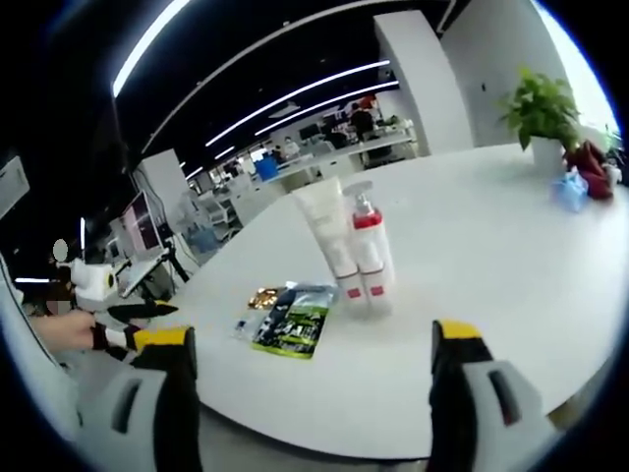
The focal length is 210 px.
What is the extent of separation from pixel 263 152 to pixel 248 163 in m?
0.529

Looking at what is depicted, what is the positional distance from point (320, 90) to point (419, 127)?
11.699 feet

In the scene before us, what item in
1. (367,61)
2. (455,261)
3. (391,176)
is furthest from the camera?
(367,61)

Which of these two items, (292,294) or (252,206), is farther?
(252,206)

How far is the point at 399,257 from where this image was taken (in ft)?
1.151

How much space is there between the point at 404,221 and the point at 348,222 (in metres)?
0.263

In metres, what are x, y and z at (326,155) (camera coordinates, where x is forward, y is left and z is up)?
(3.009, -0.221, 1.218)

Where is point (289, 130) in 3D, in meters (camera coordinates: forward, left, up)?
(5.060, 0.622, 2.837)

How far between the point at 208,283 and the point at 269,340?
36.8 cm

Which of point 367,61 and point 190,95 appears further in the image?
point 367,61

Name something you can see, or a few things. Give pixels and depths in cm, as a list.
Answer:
- red-capped pump bottle (370, 251): 22.3 cm

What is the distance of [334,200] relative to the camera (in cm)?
24.6

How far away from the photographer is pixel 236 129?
15.188 feet

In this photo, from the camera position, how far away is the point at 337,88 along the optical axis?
4.611 metres

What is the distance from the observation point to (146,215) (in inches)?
22.55

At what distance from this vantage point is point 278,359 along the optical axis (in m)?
0.249

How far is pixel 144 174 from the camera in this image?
319.2cm

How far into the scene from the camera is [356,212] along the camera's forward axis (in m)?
0.255
